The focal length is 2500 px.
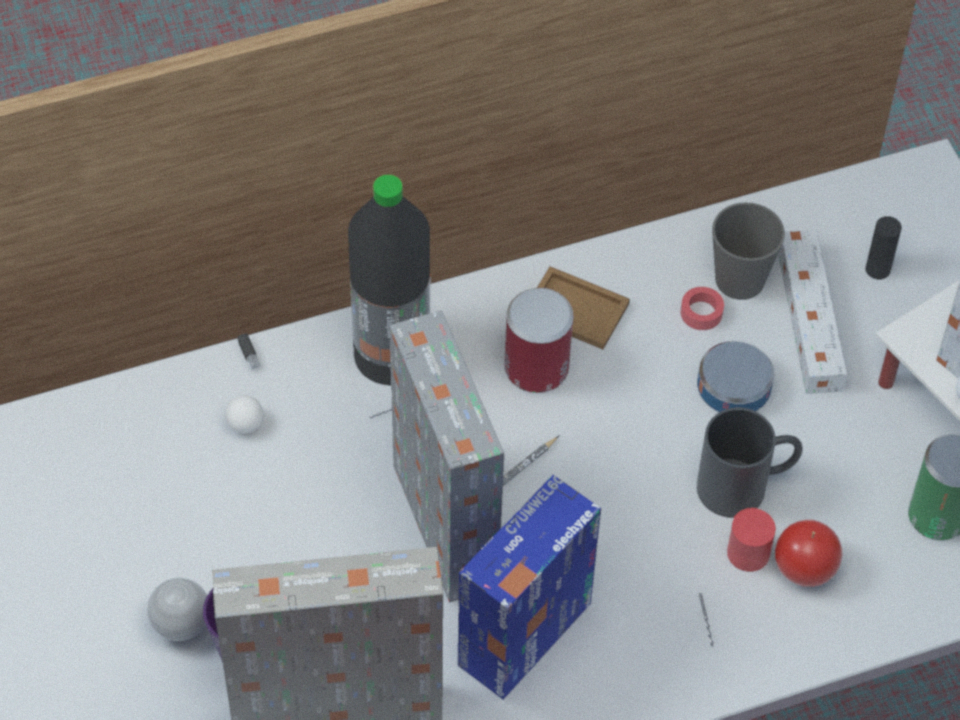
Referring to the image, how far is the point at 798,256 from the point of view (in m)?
2.90

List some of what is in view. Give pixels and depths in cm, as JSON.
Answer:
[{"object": "box", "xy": [527, 586], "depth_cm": 246.1}, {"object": "ball", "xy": [177, 609], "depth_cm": 259.9}]

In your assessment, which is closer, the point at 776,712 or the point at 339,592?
the point at 339,592

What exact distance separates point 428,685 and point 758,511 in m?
0.42

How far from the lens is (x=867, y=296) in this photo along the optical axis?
291.5 cm

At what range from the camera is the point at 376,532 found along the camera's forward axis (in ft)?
8.95

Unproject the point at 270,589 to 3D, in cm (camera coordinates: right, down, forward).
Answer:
(-19.8, 21.7, 235.7)

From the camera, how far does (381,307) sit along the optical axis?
270.8 centimetres

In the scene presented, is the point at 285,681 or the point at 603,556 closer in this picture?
the point at 285,681

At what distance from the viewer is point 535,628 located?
2.56 meters

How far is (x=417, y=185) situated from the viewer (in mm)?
3002

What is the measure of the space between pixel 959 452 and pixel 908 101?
1.63 m

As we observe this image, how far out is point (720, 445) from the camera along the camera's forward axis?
2.75 m

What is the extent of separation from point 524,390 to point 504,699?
38.5cm

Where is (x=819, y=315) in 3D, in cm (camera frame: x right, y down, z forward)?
(38.8, -5.1, 285.3)

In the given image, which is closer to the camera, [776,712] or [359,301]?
[359,301]

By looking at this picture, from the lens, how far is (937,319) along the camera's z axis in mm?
2790

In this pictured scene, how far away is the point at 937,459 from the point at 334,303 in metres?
0.85
